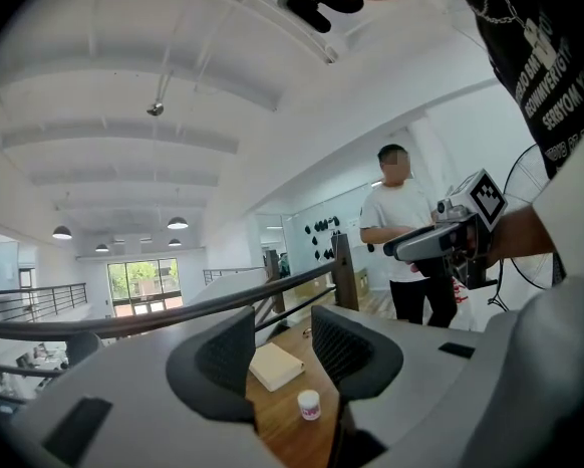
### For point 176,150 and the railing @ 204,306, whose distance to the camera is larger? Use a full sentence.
Between point 176,150 and the railing @ 204,306, the one lying at greater depth is point 176,150.

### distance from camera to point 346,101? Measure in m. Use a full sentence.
The z-distance from the camera to point 346,101 is 1.29 m.

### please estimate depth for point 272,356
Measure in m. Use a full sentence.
Point 272,356 sits 0.52 m from the camera.

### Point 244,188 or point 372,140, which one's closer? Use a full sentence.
When point 372,140 and point 244,188 are compared by distance to the camera, the closer is point 372,140.

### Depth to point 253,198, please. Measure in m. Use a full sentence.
From the viewpoint of this photo, point 253,198 is 2.65 m away.

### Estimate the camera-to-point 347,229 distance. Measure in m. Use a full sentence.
In camera coordinates, point 347,229 has a depth of 3.47 m.

